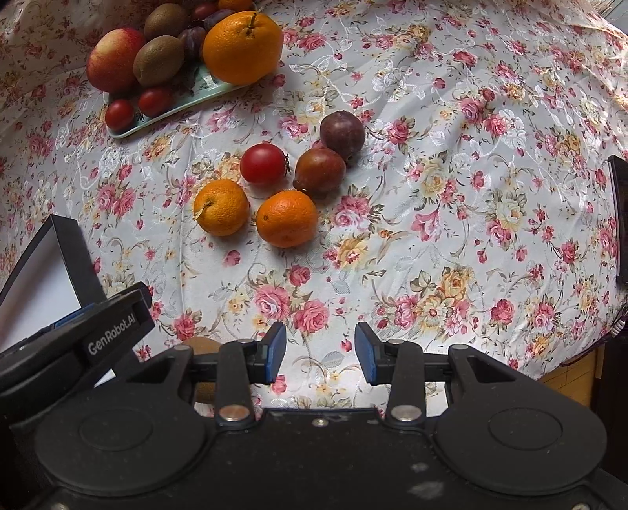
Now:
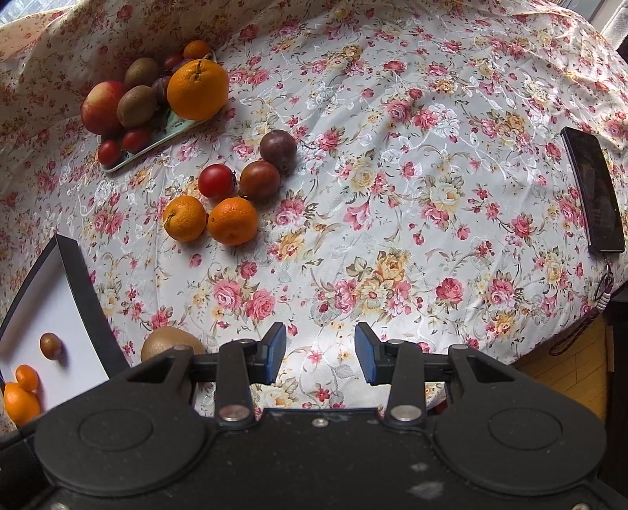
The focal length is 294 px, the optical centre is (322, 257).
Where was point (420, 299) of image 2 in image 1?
[476, 319]
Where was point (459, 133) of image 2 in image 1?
[525, 147]
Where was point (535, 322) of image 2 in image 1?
[564, 344]
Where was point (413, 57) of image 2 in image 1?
[482, 51]
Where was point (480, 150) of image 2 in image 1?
[542, 168]
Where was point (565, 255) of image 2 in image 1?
[598, 283]
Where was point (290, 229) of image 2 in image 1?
[351, 232]
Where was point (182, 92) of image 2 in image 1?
[227, 49]
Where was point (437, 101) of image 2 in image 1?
[506, 106]
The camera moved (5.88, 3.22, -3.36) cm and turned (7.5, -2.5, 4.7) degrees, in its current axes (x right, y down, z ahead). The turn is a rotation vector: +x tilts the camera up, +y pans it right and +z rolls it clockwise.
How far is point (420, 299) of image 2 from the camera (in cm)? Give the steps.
Same point in image 1: (476, 319)
Lens distortion: too large to triangulate
Depth ~ 23.5 cm
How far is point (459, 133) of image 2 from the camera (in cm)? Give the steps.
Same point in image 1: (525, 147)
Lens distortion: too large to triangulate
Depth ~ 25.8 cm
